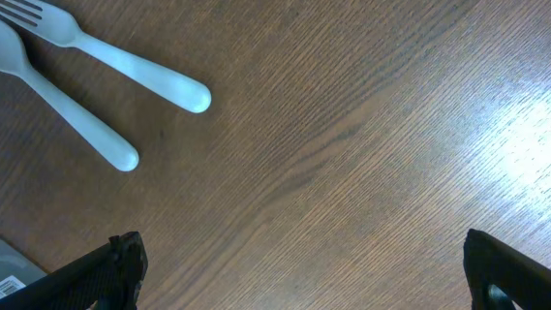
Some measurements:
Prompt: If the camera swivels sideways, in which direction, right or left, does the fork seen at (54, 25) get centred before it is lost?
Response: left

Prompt: Seen from the wrist camera, if the gripper carried a box over to the pale plastic spoon seen at (10, 62), which way would the gripper move, right or left?
Response: left

Prompt: To slide the pale plastic spoon seen at (10, 62) toward the centre of the photo, which side of it should I push, right or left?
Response: left

Prompt: If the arm jogs its gripper a bit to the right in the camera image, does that move it toward or away from the fork seen at (54, 25)?
Response: away from

